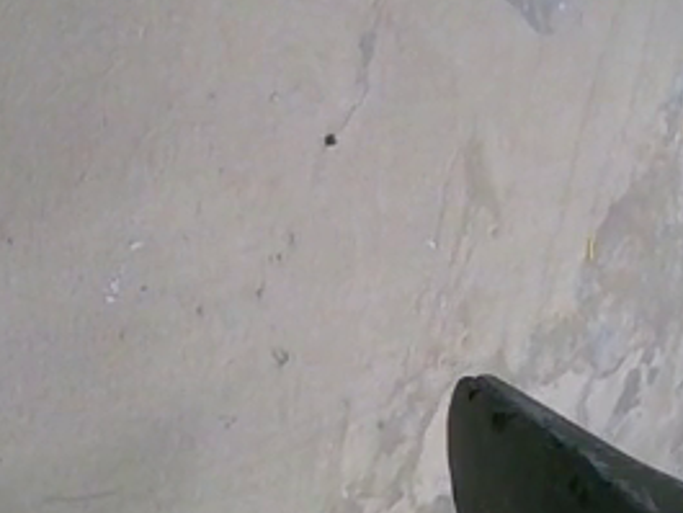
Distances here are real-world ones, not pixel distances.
The estimated distance from the point at 47,148 to the point at 532,184 is 19.0 cm.
Seen from the camera, the point at 47,148 lies at a depth of 21.7 cm.
In this photo, of the point at 532,184 and the point at 344,375, the more distant one is the point at 532,184.
The point at 369,338 and the point at 534,29 sit about 11.5 cm from each other.
In the depth comparison of the point at 331,478 and the point at 534,29, the closer one is the point at 331,478.
